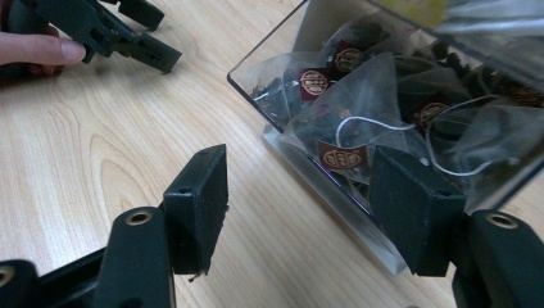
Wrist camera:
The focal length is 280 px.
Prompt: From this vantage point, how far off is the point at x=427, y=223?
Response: roughly 2.8 in

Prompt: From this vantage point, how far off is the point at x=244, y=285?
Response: roughly 6.3 in

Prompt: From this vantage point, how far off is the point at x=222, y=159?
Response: roughly 3.8 in

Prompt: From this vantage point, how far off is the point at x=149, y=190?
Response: roughly 7.6 in

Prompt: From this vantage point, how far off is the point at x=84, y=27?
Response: roughly 8.0 in

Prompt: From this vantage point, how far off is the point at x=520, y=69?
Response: roughly 2.8 in

